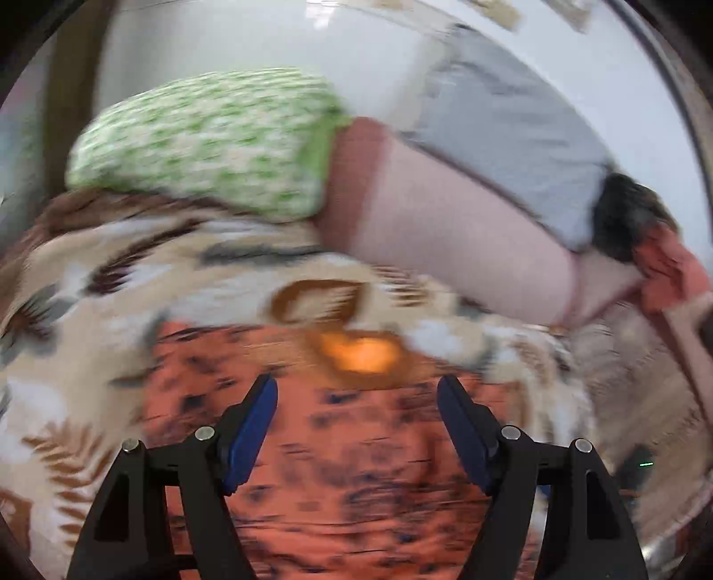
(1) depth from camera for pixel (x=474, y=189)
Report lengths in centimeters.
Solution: Approximately 51 cm
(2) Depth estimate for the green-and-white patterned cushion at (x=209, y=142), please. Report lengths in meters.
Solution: Approximately 0.30 m
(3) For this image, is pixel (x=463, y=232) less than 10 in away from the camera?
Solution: No
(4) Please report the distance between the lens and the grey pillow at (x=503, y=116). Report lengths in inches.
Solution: Approximately 17 in
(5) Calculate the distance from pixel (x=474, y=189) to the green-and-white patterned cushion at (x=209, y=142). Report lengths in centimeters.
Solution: Approximately 51 cm
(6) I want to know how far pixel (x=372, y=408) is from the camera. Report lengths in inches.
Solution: Approximately 11 in
